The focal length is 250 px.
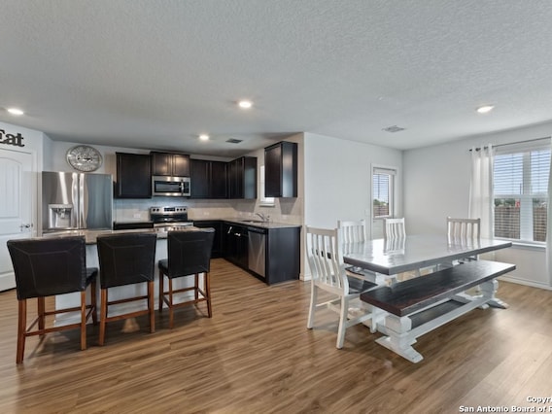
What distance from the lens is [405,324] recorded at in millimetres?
2160

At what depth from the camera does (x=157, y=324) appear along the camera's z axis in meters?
2.75

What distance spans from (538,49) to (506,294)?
3.20m

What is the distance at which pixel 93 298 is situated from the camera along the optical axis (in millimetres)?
2707

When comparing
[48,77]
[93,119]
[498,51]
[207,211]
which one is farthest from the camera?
[207,211]

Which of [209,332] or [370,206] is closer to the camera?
[209,332]

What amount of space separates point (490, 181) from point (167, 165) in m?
6.15

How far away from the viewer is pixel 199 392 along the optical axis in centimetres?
177

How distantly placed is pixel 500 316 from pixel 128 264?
160 inches

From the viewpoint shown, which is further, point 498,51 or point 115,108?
point 115,108

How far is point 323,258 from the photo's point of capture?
248cm

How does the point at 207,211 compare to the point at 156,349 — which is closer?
the point at 156,349

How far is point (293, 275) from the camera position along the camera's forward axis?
431 centimetres

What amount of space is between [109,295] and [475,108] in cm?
492

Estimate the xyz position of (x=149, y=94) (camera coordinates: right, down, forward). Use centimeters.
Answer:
(-137, -122, 277)

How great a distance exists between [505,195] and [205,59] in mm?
5066

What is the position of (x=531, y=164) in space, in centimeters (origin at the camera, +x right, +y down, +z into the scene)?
(408, -67, 397)

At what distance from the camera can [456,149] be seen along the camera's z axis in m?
4.84

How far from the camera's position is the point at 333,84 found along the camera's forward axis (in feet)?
8.25

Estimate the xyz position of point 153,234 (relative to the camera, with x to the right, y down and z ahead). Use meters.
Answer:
(-1.19, 0.27, 2.46)

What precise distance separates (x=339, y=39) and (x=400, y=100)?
151cm

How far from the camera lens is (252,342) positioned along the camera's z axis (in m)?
2.38

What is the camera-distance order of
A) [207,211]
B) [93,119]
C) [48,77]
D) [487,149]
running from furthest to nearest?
[207,211]
[487,149]
[93,119]
[48,77]
